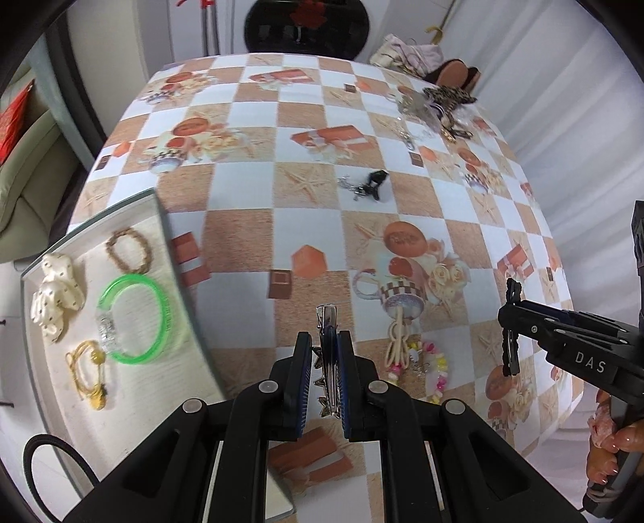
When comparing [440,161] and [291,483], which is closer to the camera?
[291,483]

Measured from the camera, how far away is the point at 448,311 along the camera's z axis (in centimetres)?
23.3

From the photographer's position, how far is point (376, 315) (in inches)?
8.54

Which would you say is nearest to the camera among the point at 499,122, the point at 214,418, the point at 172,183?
the point at 214,418

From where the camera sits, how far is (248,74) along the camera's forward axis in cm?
30.0

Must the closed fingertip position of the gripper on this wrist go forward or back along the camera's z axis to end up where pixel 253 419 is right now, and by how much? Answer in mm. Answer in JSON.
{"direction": "back", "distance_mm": 68}

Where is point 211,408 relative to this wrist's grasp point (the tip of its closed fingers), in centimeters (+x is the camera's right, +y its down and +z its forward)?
(-3.9, 1.1, -6.0)

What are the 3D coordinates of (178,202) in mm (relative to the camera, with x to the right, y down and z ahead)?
(-149, -73, 214)

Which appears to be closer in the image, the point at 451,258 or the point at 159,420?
the point at 159,420

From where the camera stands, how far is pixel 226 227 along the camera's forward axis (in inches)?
8.49

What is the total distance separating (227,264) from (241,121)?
199 millimetres

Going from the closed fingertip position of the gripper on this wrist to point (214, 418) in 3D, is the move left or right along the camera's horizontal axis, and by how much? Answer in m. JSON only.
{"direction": "left", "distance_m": 0.036}

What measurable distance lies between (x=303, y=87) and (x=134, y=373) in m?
0.429

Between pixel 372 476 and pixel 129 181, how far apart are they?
401 millimetres

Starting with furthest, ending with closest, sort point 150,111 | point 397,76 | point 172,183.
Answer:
1. point 397,76
2. point 150,111
3. point 172,183

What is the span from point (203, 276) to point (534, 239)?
49.3cm

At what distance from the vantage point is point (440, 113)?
0.344 m

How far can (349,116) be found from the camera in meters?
0.303

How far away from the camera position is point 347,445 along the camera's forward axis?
175 mm

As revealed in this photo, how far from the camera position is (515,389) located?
0.221m

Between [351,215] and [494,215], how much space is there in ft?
0.784

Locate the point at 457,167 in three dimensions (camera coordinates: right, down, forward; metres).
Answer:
(0.203, -0.165, 0.318)

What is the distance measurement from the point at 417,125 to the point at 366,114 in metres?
0.091

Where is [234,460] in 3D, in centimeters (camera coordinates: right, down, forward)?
(-2.2, 4.6, 4.6)

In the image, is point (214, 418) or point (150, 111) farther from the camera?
point (150, 111)

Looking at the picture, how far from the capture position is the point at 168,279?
18.6cm

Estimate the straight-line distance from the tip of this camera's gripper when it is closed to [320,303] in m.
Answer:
0.081
